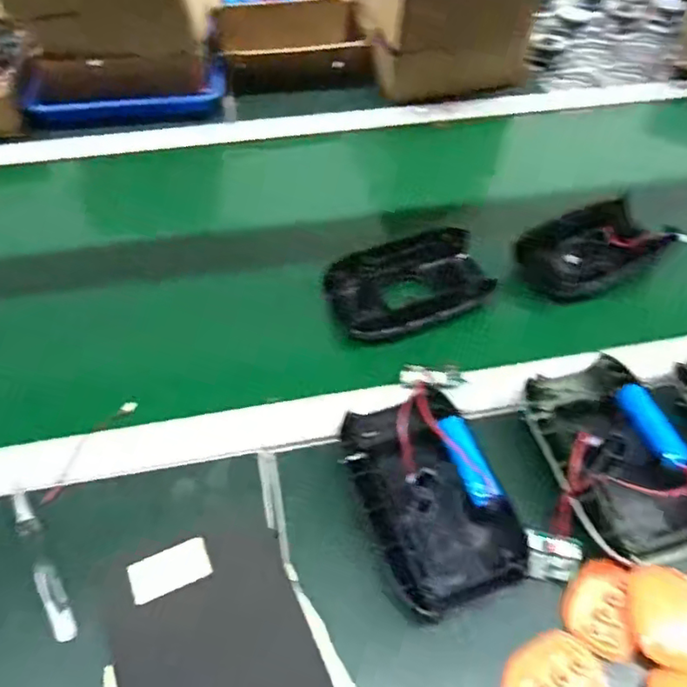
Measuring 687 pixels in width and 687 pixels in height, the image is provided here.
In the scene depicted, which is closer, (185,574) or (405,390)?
(185,574)

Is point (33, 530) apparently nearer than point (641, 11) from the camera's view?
Yes

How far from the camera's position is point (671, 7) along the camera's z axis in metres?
0.971

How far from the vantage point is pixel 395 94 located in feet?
2.624

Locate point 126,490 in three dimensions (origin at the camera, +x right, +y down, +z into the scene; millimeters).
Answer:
(-162, 109, 438)

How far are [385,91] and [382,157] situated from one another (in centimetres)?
22.1

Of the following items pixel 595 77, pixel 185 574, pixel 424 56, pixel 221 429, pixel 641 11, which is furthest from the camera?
pixel 641 11

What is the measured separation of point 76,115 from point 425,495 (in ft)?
2.000

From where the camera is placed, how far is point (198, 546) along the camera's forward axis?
0.412m

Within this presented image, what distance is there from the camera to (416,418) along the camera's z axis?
437mm

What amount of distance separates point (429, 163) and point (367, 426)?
27.13 inches

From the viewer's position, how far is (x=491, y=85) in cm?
81.1

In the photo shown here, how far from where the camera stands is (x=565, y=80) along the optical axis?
84.8cm

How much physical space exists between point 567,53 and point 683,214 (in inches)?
15.55

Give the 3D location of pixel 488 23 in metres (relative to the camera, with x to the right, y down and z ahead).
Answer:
(0.182, -0.403, 0.738)

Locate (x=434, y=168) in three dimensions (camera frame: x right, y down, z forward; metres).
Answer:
(0.157, -0.303, 1.015)

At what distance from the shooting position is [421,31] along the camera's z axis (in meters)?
0.727

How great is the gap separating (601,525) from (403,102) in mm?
628

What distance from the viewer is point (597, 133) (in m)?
0.924

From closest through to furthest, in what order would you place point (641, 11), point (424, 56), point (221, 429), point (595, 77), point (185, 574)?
point (185, 574)
point (221, 429)
point (424, 56)
point (595, 77)
point (641, 11)

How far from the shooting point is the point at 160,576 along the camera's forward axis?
39.7 centimetres

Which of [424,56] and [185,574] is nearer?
[185,574]

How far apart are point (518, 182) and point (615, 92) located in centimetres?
19.8
